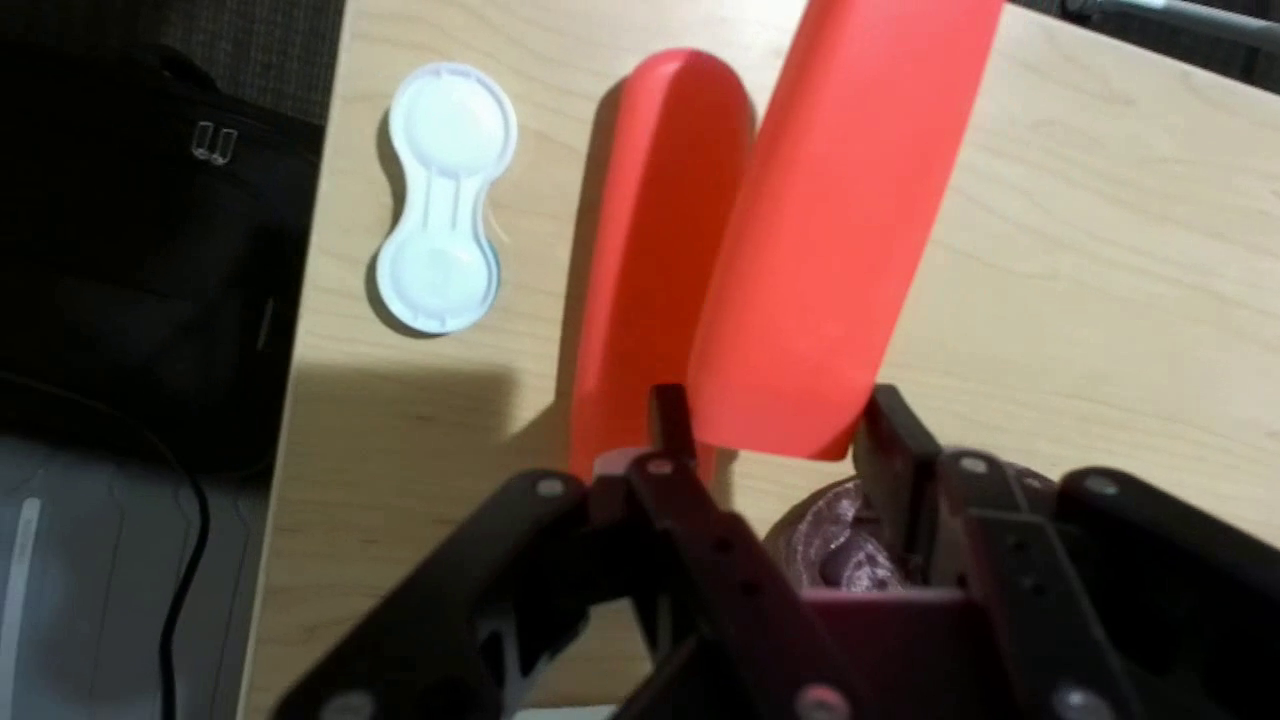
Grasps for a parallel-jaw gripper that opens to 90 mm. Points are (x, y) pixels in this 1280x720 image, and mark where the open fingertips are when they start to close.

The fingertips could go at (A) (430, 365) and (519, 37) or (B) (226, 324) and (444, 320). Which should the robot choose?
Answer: A

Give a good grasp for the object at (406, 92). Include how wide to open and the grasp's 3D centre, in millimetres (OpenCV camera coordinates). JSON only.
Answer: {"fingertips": [[335, 187], [560, 230]], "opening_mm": 58, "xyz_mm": [-51, -40, 193]}

